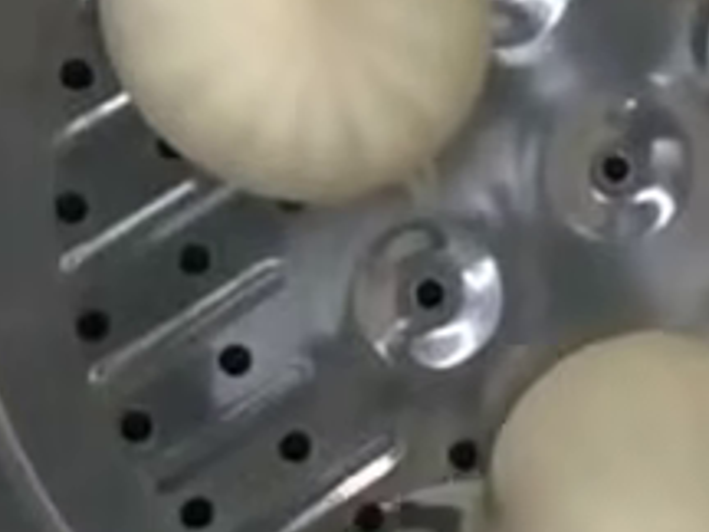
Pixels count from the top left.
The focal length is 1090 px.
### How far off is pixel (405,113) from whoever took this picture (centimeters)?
Approximately 21.6 centimeters.

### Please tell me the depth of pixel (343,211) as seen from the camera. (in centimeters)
Roughly 24.9 centimeters.

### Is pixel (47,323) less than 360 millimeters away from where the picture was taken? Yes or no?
Yes

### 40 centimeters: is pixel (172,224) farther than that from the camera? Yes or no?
No

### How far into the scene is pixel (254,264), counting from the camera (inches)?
Roughly 9.9 inches from the viewpoint.

